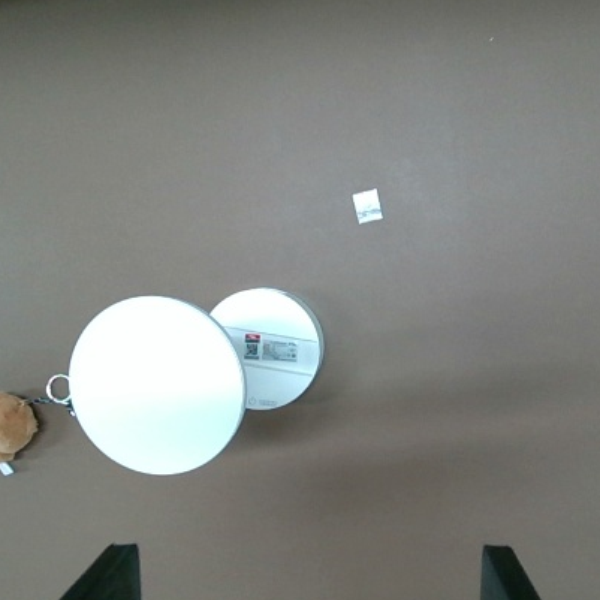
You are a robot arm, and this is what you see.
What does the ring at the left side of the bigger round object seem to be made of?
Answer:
It looks like it's made of metal.
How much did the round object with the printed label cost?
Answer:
I can't tell what it cost from the photo.
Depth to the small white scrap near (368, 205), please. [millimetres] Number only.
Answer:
568
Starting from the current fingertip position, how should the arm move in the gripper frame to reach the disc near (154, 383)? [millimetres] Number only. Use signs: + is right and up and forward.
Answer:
[-114, 16, 207]
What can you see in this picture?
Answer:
I see two round white objects, one partly covering the other, on a plain brownish-grey surface, with a fuzzy brown thing attached by a ring at the left edge, a small whitish scrap nearby, and dark gripper tips at the bottom.
